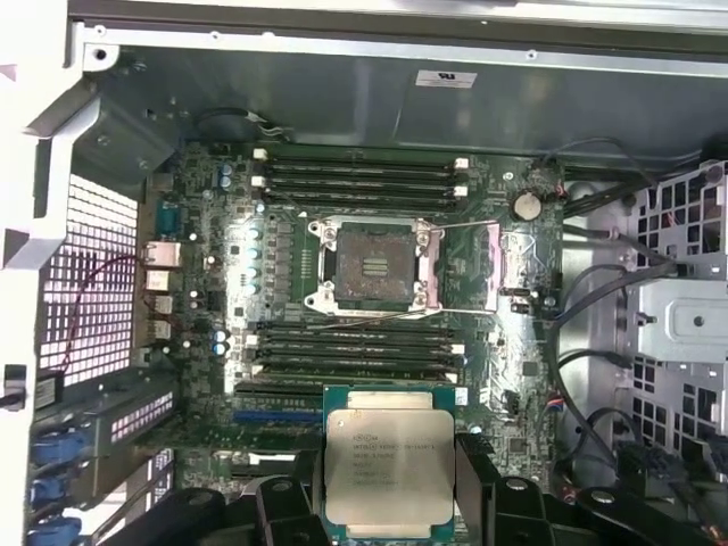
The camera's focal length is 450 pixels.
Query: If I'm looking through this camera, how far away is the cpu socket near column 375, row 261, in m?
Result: The cpu socket near column 375, row 261 sits about 0.34 m away.
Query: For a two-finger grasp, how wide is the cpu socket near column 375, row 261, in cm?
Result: Probably around 9 cm.
